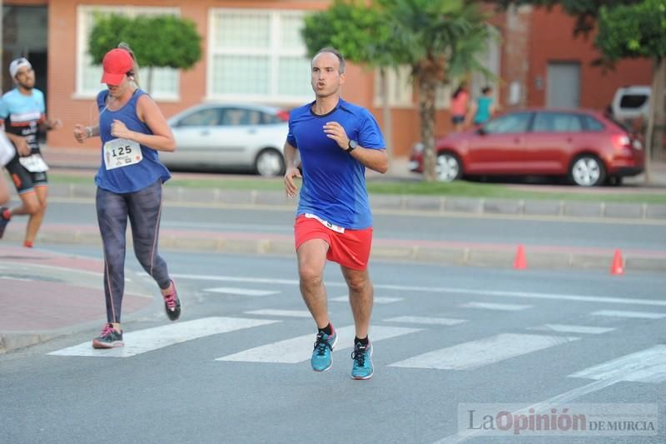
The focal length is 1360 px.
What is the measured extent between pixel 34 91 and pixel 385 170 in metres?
6.78

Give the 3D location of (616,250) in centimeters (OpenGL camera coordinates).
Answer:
(298, -30, -1431)

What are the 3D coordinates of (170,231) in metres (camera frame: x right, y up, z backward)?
(-1.98, -0.11, -16.55)

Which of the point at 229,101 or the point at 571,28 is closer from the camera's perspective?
the point at 229,101

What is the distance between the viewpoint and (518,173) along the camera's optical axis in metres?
25.7

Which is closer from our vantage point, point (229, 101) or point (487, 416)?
point (487, 416)

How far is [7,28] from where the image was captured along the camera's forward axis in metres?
36.8

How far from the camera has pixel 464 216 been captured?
65.5ft

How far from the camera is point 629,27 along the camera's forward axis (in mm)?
24359

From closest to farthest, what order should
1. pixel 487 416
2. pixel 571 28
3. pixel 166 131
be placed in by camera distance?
pixel 487 416
pixel 166 131
pixel 571 28

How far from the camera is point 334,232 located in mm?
7441

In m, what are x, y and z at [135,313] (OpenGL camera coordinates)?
(-1.46, -0.68, -10.07)

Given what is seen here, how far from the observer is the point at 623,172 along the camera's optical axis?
82.0 feet

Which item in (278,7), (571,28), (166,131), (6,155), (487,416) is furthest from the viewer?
(571,28)

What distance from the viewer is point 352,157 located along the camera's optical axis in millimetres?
7309

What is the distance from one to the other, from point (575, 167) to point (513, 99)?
17985mm

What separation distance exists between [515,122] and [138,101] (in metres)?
17.9

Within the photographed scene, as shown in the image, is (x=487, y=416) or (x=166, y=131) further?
(x=166, y=131)

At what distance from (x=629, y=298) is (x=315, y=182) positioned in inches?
200

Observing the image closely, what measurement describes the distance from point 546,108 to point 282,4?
10556mm

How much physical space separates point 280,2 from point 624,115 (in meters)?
11.7

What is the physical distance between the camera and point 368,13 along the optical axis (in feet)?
91.5

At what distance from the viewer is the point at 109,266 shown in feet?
28.2
